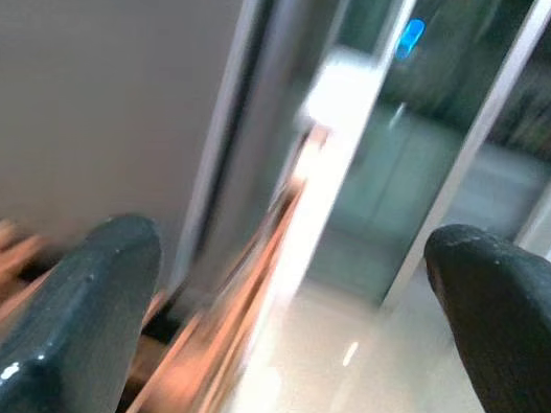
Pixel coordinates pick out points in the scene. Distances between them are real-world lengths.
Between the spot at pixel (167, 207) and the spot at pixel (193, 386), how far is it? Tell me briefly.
Roughly 5.5 inches.
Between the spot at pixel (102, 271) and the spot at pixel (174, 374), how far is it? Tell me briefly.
Roughly 10.7 inches.
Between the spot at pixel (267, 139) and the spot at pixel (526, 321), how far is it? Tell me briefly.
Roughly 10.8 inches.
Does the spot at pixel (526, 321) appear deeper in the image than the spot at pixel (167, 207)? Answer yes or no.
No
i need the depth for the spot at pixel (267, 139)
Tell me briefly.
Depth: 13.0 inches.
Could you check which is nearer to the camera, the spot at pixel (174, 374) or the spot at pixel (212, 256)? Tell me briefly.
Closer: the spot at pixel (174, 374)
